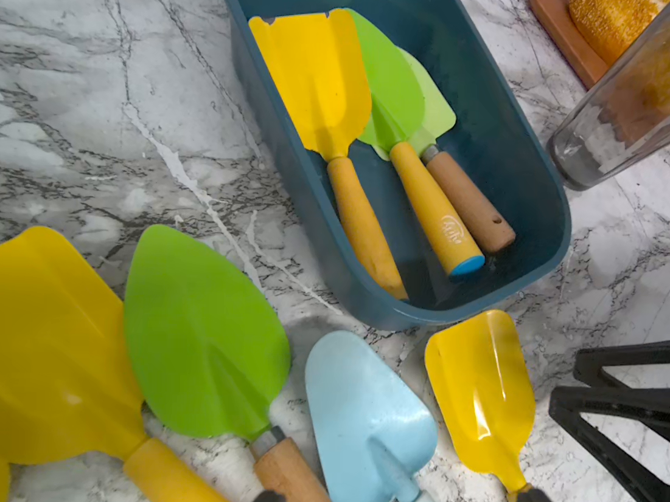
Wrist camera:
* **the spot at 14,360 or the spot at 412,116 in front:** the spot at 14,360
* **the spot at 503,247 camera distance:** 26.0 cm
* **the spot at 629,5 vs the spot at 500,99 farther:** the spot at 629,5
